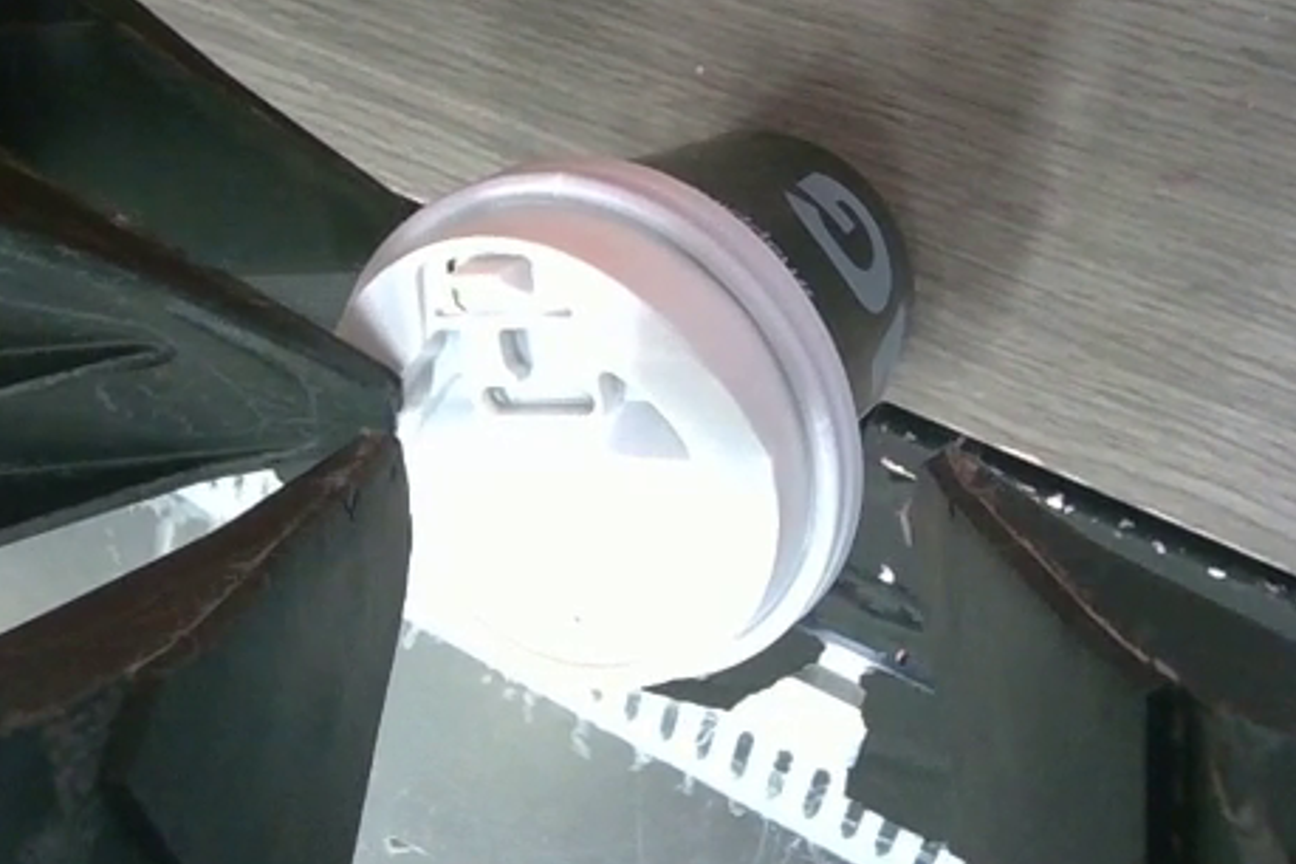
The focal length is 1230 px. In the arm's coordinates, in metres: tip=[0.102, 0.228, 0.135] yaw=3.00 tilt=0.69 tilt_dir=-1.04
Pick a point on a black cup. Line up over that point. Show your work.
Black cup: pixel (783, 184)
Spot straight below the gripper: (729, 414)
Error right in the picture: about -0.019 m (measured in the arm's xy plane; from this camera angle, the point appears right of the landing spot)
Error up in the picture: about 0.017 m
Picture right, in the arm's axes = (cos(yaw), sin(yaw)) = (cos(3.00), sin(3.00)) = (-0.990, 0.141)
Picture up, in the arm's axes = (-sin(yaw), cos(yaw)) = (-0.141, -0.990)
Move = error right * picture right + error up * picture up = -0.019 * (-0.990, 0.141) + 0.017 * (-0.141, -0.990) = (0.016, -0.020) m
New position = tip + move = (0.102, 0.228) + (0.016, -0.020) = (0.118, 0.208) m
Length of the move = sqrt(0.016^2 + (-0.020)^2) = 0.026 m
Lined up to begin with (within 0.02 m)? 0.026 >= 0.02, so no
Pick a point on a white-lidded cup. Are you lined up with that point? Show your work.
White-lidded cup: pixel (625, 314)
Spot straight below the gripper: (729, 414)
Error right in the picture: about -0.014 m
Error up in the picture: about 0.013 m
Picture right, in the arm's axes = (cos(yaw), sin(yaw)) = (cos(3.00), sin(3.00)) = (-0.990, 0.141)
Picture up, in the arm's axes = (-sin(yaw), cos(yaw)) = (-0.141, -0.990)
Move = error right * picture right + error up * picture up = -0.014 * (-0.990, 0.141) + 0.013 * (-0.141, -0.990) = (0.012, -0.015) m
New position = tip + move = (0.102, 0.228) + (0.012, -0.015) = (0.114, 0.213) m
Length of the move = sqrt(0.012^2 + (-0.015)^2) = 0.019 m
Lined up (within 0.02 m)? 0.019 < 0.02, so yes
